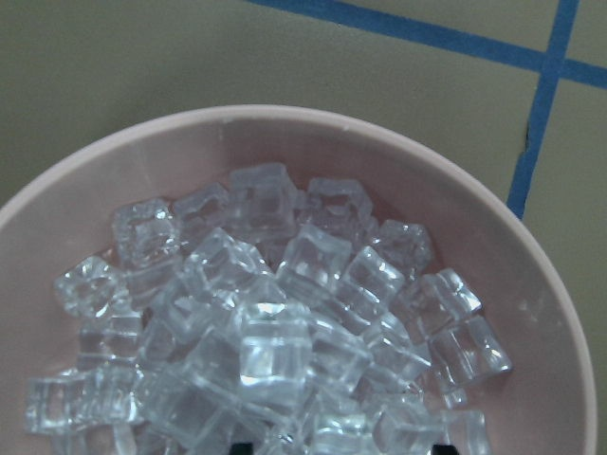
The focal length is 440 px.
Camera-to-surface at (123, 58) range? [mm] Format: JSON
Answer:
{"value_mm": 206}
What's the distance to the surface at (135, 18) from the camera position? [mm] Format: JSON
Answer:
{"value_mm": 205}
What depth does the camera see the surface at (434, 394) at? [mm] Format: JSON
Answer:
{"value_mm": 176}
